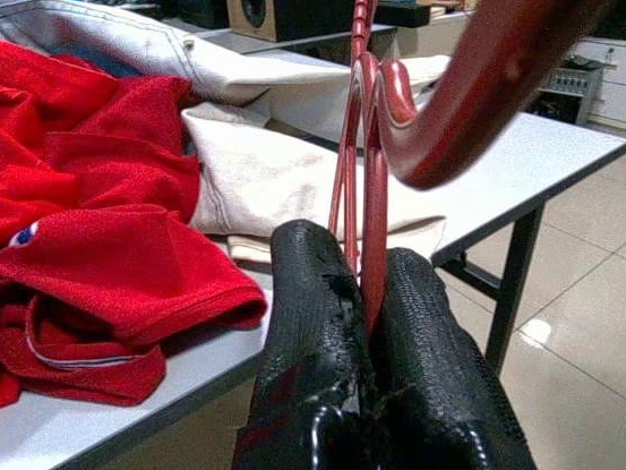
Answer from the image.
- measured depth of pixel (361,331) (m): 0.064
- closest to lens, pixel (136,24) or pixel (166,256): pixel (166,256)
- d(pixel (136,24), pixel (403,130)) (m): 0.368
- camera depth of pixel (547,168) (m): 0.437
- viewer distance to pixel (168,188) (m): 0.323
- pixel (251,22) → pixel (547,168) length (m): 0.794
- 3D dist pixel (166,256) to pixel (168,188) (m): 0.081
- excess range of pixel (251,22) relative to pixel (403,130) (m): 0.950
